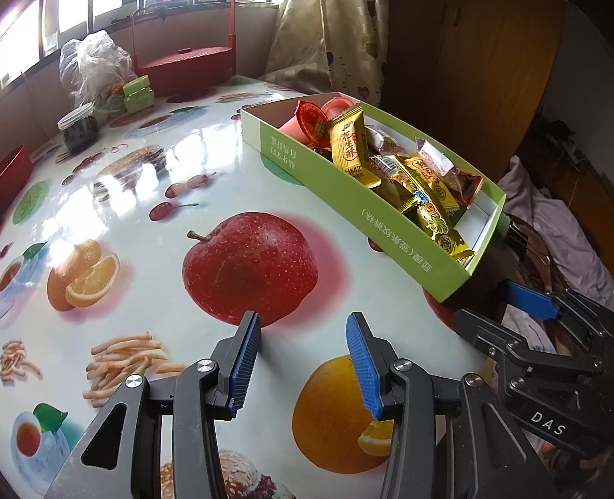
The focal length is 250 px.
What is the depth value of the red carrier box seen at column 187, row 64? No need to be exact.
Answer: 0.32 m
depth from camera for the green cardboard box seen at column 343, row 196
No need to be exact.
Answer: 0.17 m
Estimate the camera's range to pixel column 489, row 328. No need to be exact.
Answer: 0.11 m
Find the real distance, not the image one, between the fruit-printed tablecloth seen at column 163, row 236 and the green cardboard box seen at column 343, row 196. No need to be exact.
Answer: 0.13 m
I'd like the distance from the camera to the fruit-printed tablecloth seen at column 163, row 236. No need to be exact.
Answer: 0.15 m
How far off is pixel column 284, row 170 from whoever took this picture? No need to be exact.
Answer: 0.21 m
